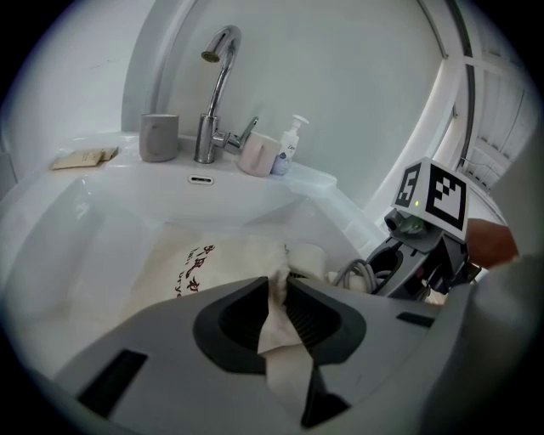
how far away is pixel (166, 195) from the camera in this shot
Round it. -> approx. 9 inches
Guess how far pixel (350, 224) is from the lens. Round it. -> approx. 13 inches
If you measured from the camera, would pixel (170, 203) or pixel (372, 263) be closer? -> pixel (372, 263)
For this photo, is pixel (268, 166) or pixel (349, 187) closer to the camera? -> pixel (268, 166)
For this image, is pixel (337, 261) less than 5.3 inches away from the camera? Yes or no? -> no
